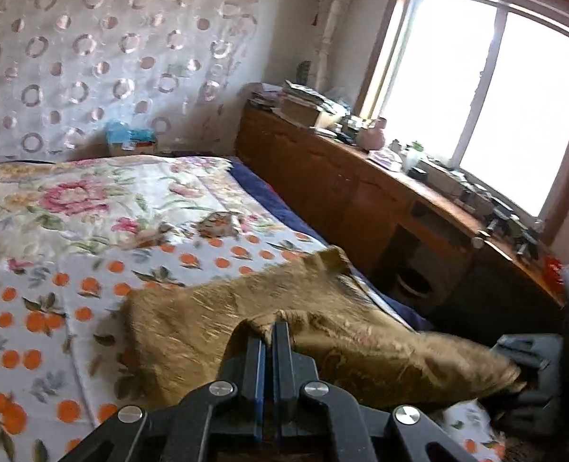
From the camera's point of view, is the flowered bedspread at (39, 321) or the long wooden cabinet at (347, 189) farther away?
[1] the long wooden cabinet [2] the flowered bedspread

1

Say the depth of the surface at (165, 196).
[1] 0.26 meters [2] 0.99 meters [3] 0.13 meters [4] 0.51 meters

2

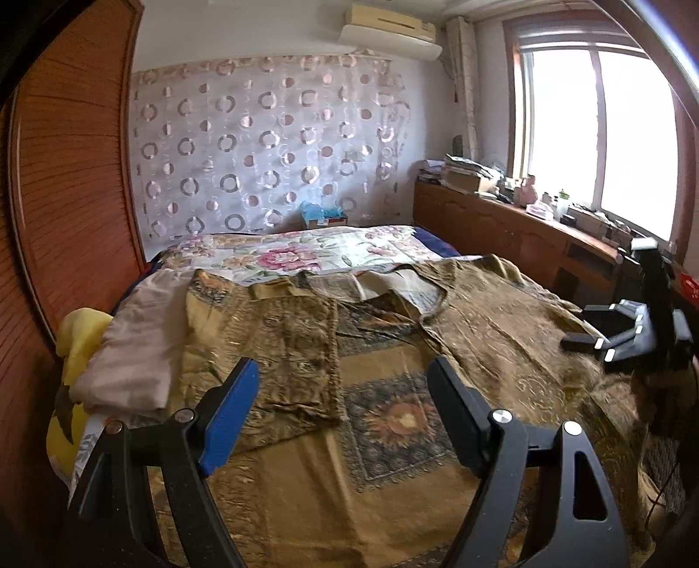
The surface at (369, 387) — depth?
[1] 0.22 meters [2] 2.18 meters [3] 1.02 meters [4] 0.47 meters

1

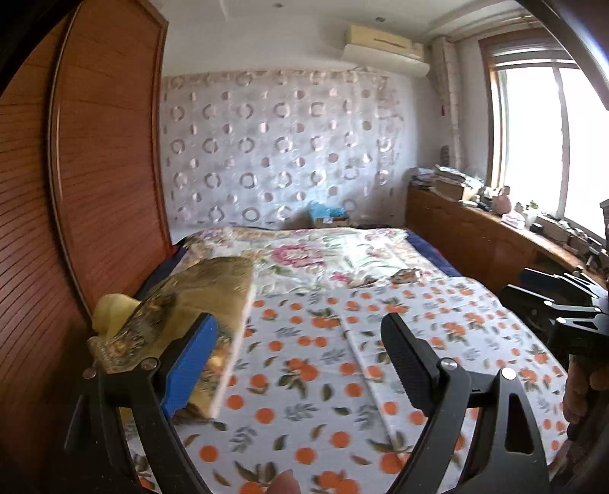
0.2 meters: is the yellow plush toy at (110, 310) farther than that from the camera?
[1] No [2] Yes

2

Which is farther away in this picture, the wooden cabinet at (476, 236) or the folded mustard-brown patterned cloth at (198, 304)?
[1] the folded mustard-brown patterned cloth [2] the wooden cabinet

2

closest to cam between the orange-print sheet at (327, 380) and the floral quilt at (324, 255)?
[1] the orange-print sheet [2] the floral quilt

1

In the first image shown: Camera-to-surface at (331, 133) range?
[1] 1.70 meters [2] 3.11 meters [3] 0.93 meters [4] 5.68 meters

1

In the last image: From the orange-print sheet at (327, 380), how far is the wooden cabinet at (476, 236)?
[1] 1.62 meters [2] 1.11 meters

1

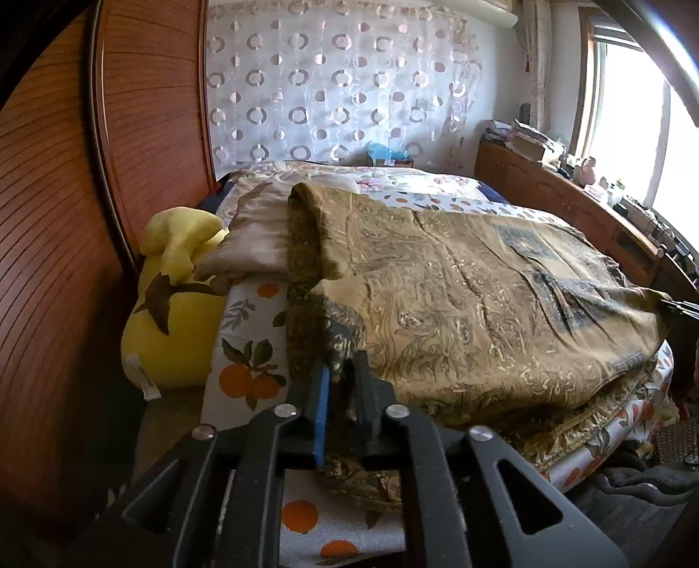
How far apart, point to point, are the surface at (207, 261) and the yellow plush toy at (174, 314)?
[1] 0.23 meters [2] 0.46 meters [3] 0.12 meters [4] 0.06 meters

3

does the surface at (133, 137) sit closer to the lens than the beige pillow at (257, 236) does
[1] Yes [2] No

2

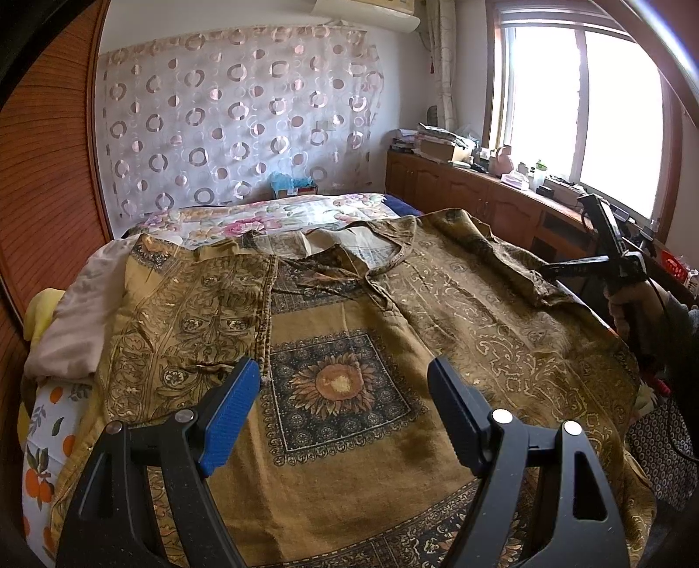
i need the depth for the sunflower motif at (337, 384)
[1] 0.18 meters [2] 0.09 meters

1

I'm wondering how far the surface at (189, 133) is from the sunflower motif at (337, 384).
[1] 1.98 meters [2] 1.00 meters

1

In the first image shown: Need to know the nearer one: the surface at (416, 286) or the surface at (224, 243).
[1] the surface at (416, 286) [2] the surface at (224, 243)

2

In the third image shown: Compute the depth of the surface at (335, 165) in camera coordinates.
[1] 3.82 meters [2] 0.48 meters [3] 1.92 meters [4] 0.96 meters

3

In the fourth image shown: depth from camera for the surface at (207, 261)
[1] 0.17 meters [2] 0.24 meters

2

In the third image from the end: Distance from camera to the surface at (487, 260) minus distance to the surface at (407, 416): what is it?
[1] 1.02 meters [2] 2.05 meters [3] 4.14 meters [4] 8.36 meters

1

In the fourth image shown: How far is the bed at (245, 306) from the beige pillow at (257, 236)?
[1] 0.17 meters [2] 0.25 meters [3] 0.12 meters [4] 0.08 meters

4

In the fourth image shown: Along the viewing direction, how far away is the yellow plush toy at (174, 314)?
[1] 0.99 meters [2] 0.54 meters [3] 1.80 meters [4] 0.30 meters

4

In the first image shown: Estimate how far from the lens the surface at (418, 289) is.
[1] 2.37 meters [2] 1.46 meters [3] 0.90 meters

2

